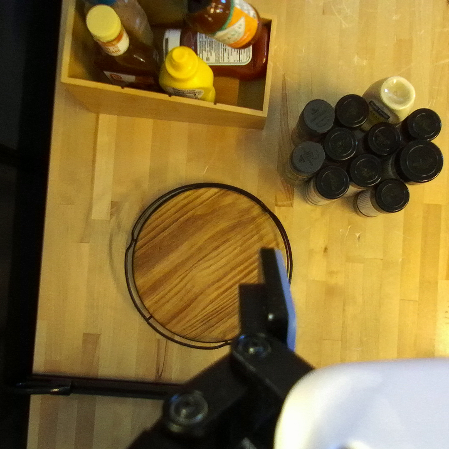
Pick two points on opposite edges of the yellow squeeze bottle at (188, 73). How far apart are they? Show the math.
Real size ≈ 6.0 cm
Opposite edges: (185, 96), (193, 51)
Size in the image = √((193 - 185)² + (96 - 51)²) = 46 px
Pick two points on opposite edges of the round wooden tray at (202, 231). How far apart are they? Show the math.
Real size ≈ 24.5 cm
Opposite edges: (146, 319), (258, 199)
Size in the image = √((258 - 146)² + (319 - 199)²) = 164 px
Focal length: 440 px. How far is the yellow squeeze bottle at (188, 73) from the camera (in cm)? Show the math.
Distance from the camera = focal length × real size / size in the image = 440 × 6.0 / 46 = 57.4 cm
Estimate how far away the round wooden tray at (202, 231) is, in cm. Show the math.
Distance from the camera = focal length × real size / size in the image = 440 × 24.5 / 164 = 65.7 cm
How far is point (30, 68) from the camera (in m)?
0.905
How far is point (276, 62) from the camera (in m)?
0.678
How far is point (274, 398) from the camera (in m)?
0.094
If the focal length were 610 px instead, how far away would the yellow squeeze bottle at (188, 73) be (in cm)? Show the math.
Distance from the camera = focal length × real size / size in the image = 610 × 6.0 / 46 = 79.6 cm
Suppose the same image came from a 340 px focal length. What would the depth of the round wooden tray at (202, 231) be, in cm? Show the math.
Distance from the camera = focal length × real size / size in the image = 340 × 24.5 / 164 = 50.8 cm
